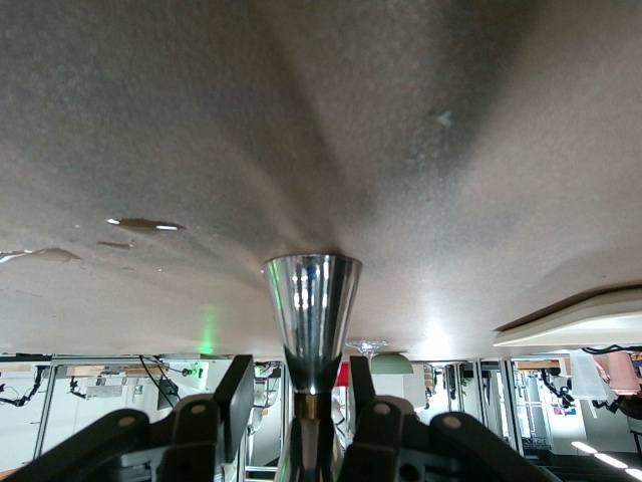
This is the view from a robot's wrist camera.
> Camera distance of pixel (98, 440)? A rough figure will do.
Around 10 centimeters.
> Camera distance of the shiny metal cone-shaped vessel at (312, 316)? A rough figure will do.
Around 14 centimeters.
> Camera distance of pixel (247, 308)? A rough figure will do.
Around 26 centimeters.
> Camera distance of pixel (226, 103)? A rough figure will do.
Around 6 centimeters.
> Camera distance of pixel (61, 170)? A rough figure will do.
Around 8 centimeters.
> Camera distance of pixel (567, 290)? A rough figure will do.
Around 21 centimeters.
